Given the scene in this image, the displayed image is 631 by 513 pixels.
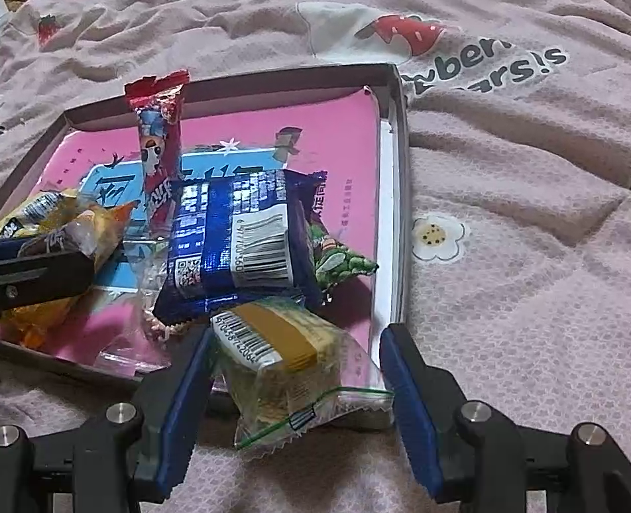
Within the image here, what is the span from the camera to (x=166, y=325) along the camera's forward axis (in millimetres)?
149

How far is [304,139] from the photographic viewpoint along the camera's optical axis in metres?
0.26

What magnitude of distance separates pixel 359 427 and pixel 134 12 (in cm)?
61.9

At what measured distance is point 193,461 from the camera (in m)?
0.15

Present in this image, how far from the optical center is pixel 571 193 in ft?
0.59

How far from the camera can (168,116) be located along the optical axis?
188mm

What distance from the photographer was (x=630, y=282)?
0.491 ft

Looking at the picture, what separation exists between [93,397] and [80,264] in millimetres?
72

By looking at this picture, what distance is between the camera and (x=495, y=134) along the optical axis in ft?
0.73

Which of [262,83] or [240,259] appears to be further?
[262,83]

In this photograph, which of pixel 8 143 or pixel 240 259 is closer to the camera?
pixel 240 259

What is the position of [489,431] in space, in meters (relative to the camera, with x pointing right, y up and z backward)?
(0.035, -0.036, -0.072)

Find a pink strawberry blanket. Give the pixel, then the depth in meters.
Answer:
(604, 262), 0.164 meters

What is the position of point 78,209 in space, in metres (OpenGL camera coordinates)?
(-0.139, 0.026, -0.209)

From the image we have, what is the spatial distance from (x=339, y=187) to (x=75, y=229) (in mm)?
139

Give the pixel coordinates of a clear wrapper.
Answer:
(282, 355)

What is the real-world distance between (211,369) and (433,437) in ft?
0.20

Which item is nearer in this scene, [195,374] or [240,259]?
[195,374]

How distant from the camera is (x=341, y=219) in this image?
211 mm
